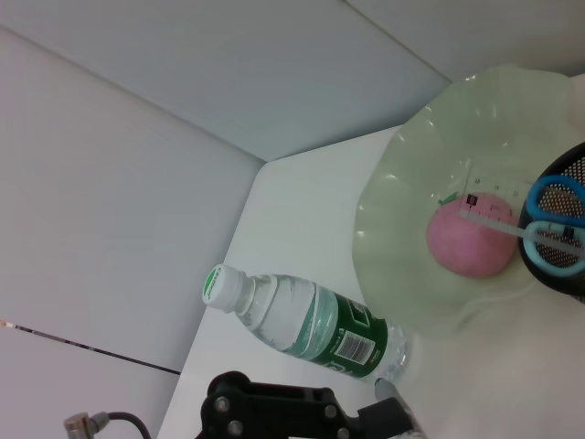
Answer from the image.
Which is closer: the bottle at (311, 324), the pale green fruit plate at (411, 183)? the bottle
distance camera the pen holder at (569, 166)
Measure in centimeters. Round it. 29cm
I want the depth gap: how far behind the point at (536, 286) is the point at (311, 62), in centimeters? Round it. 19cm
What's the camera's distance to the pink peach at (466, 241), in centimeters? Round it. 39cm
From where the camera stands, is the point at (472, 99) or the point at (21, 339) closer? the point at (472, 99)
how far the pink peach at (466, 241) from the pen holder at (569, 166)
Measure in centimeters. Round it. 11cm
What's the spatial distance between the point at (285, 140) and the pale green fruit plate at (411, 183), in centimeters? Round it. 32cm
